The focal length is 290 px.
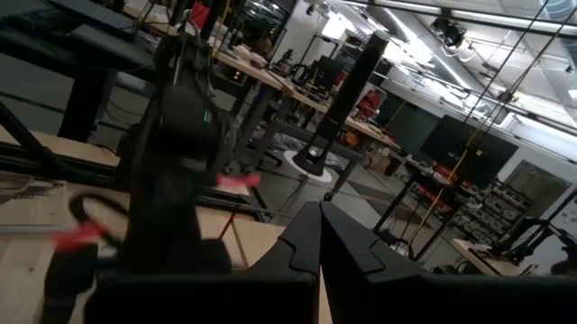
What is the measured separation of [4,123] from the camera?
1.762ft

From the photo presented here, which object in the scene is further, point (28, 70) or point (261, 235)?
point (28, 70)

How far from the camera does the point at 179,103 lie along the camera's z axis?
11.23 inches

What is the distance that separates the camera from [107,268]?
1.032ft

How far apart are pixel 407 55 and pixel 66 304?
581.5cm

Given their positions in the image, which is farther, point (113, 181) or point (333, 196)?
point (333, 196)

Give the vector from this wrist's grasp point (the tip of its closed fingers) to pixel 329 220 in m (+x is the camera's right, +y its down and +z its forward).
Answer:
(0.001, -0.002, -0.023)

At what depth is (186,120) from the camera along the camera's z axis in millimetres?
280

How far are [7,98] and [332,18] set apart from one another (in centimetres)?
466.9

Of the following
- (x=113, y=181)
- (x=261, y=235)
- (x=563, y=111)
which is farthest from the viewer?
(x=563, y=111)

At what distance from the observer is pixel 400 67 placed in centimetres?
529.9

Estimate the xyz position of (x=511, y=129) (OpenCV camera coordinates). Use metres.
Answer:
(3.626, -0.564, 4.776)

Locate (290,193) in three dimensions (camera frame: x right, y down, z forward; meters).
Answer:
(-0.008, 0.331, 3.171)

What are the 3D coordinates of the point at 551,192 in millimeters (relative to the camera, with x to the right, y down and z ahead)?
(3877, 431, 4325)

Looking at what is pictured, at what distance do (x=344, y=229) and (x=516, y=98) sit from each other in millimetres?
5919

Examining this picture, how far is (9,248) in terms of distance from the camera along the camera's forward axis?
0.458m

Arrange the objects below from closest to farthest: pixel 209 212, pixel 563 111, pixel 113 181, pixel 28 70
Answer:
1. pixel 113 181
2. pixel 209 212
3. pixel 28 70
4. pixel 563 111

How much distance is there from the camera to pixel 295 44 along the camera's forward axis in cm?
523.9

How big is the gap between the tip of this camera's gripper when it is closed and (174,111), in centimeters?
21.8

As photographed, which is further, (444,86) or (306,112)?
(444,86)

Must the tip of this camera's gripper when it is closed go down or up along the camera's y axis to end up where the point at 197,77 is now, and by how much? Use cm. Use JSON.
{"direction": "up", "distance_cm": 12.4}

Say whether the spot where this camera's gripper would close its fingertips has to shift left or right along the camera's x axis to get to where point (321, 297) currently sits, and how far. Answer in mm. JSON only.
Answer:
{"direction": "right", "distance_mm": 42}

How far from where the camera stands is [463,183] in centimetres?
241.5

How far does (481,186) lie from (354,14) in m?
3.969

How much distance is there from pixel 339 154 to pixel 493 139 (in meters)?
1.451

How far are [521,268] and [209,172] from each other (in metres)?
2.847

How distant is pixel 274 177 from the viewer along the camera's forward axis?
3364 mm
